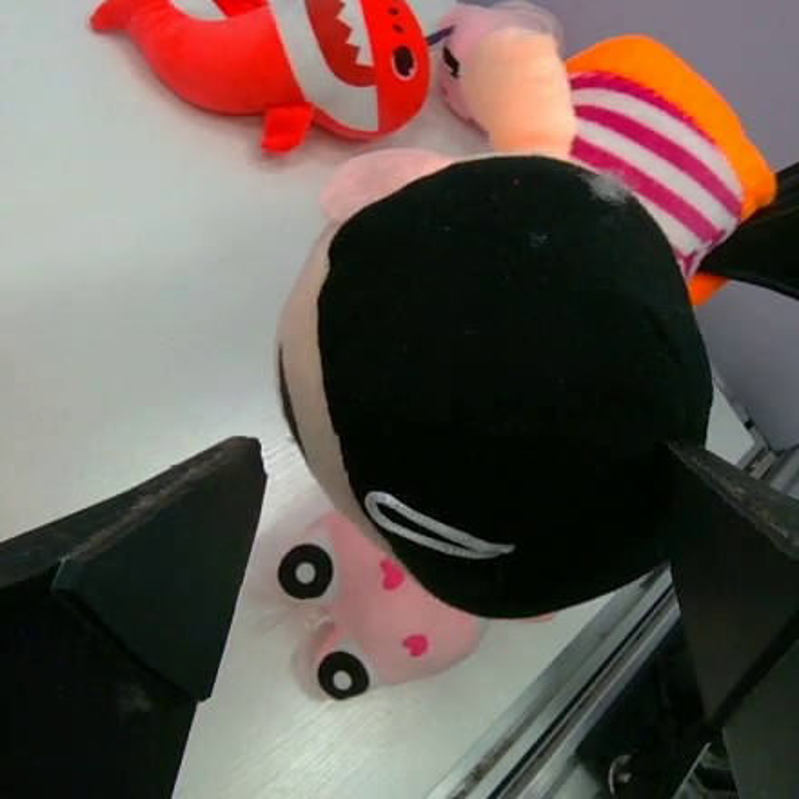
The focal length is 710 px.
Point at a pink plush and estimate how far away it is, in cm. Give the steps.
Location: (389, 634)
Edges: (280, 564), (428, 676)
Size in pixels = sqrt((428 - 280)^2 + (676 - 564)^2) = 186 px
True size: about 10.0 cm
Depth = focal length * true size / size in pixels = 710 * 10.0 / 186 = 38.2 cm
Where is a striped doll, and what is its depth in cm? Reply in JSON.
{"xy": [634, 113], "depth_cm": 18.1}
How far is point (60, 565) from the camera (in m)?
0.082
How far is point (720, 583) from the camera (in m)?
0.111
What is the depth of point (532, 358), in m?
0.137
